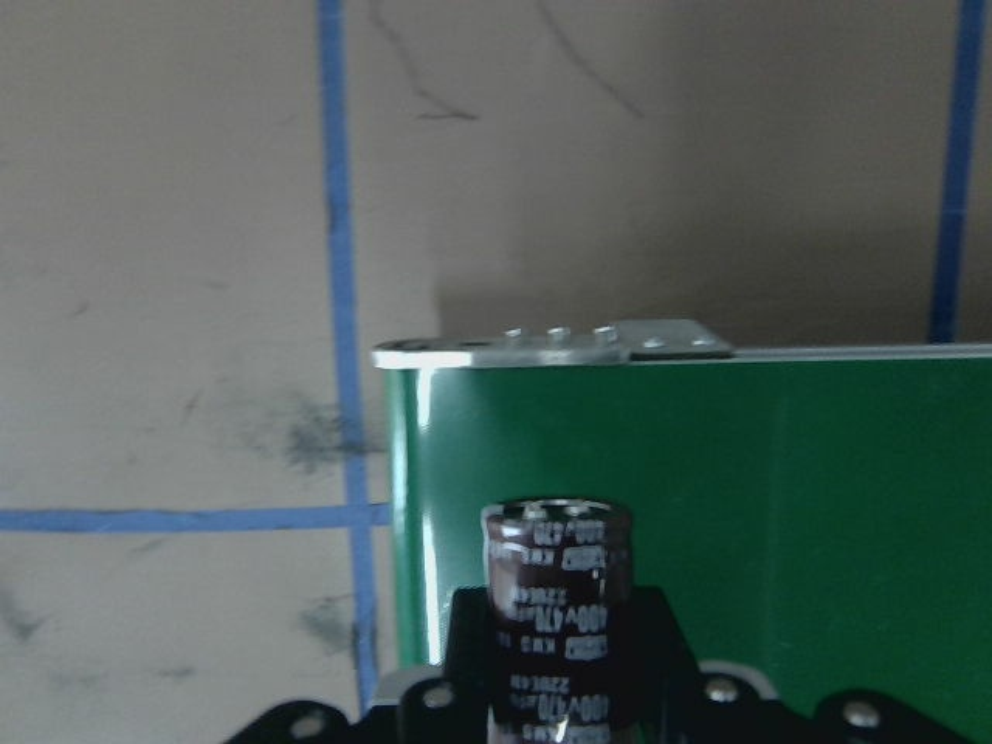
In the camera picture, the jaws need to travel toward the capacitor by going up.
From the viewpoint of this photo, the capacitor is 116 mm away.
